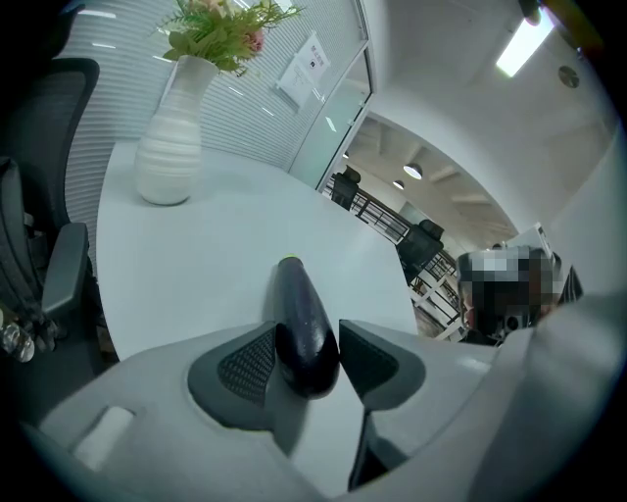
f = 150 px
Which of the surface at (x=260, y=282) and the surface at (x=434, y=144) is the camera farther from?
The surface at (x=434, y=144)

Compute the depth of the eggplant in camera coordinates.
10.5 cm

